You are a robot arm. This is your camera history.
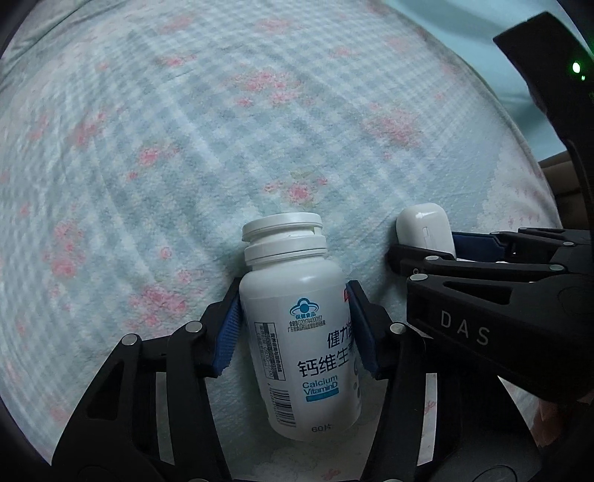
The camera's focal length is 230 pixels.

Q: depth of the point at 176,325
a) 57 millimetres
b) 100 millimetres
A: b)
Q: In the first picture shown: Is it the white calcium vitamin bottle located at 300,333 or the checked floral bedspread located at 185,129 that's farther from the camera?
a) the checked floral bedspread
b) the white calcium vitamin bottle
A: a)
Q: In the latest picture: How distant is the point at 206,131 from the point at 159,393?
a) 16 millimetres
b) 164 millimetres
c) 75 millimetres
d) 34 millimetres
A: b)
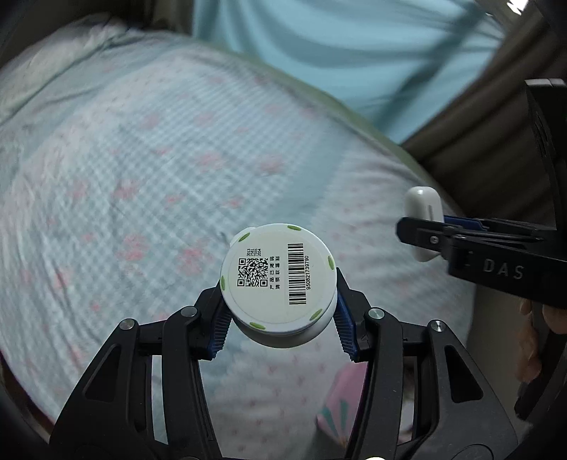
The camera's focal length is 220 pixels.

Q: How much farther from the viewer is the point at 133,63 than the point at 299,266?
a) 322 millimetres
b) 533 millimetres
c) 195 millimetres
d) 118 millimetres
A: a)
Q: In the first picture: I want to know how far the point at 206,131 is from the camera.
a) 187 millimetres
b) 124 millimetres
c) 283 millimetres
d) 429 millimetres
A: b)
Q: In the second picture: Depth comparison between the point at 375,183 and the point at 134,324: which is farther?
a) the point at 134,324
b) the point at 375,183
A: b)
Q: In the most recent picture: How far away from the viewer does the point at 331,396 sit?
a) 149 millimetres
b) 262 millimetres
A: b)
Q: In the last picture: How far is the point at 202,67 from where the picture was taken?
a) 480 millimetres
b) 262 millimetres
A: a)
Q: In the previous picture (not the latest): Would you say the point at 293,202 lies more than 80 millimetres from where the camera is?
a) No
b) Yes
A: b)
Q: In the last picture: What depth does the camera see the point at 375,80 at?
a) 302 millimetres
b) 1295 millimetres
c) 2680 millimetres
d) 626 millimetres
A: d)
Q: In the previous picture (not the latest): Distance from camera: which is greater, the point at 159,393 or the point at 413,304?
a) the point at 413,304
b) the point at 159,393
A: b)
